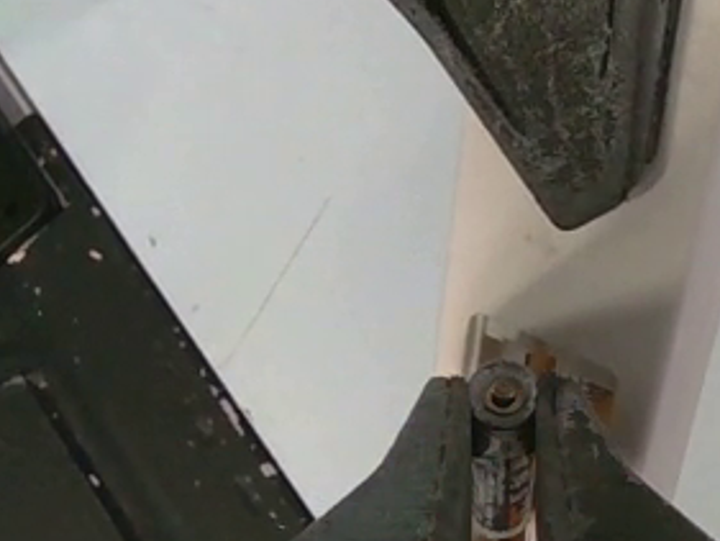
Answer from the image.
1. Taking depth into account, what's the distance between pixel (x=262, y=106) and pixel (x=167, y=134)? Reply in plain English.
The distance from pixel (x=262, y=106) to pixel (x=167, y=134) is 4.1 cm.
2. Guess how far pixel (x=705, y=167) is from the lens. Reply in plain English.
Pixel (x=705, y=167) appears at a camera distance of 12.2 cm.
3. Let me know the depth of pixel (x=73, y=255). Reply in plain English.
Pixel (x=73, y=255) is at a depth of 44.9 cm.
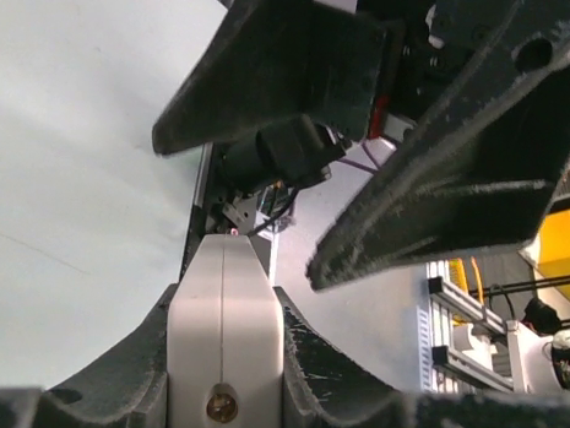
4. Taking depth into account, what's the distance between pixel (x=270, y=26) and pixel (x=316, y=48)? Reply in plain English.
The distance from pixel (x=270, y=26) to pixel (x=316, y=48) is 2.7 cm.
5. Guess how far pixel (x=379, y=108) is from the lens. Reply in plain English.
Pixel (x=379, y=108) appears at a camera distance of 22.1 cm.
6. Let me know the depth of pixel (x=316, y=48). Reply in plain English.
Pixel (x=316, y=48) is at a depth of 22.9 cm.
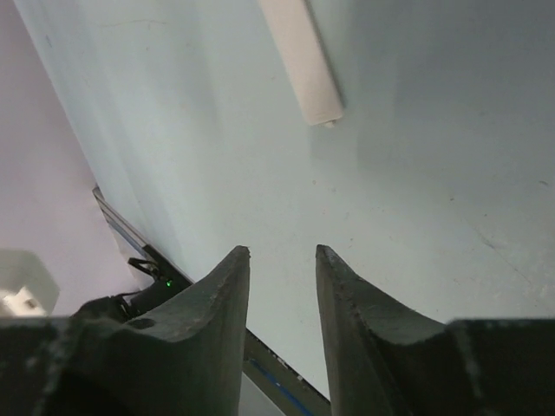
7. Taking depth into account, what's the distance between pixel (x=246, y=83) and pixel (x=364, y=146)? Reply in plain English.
The distance from pixel (x=246, y=83) to pixel (x=364, y=146) is 8.0 cm.
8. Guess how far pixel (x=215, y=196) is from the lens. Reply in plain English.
Pixel (x=215, y=196) appears at a camera distance of 30.8 cm.
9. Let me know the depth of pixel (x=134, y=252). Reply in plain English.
Pixel (x=134, y=252) is at a depth of 69.2 cm.
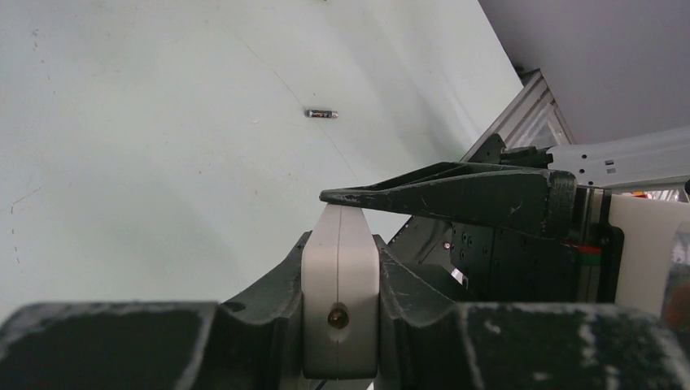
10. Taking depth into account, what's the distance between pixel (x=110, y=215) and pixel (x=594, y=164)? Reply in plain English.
The distance from pixel (x=110, y=215) to pixel (x=594, y=164) is 54.6 cm.
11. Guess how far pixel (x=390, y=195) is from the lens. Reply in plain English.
Pixel (x=390, y=195) appears at a camera distance of 16.4 cm.
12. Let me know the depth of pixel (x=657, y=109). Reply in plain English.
Pixel (x=657, y=109) is at a depth of 62.2 cm.
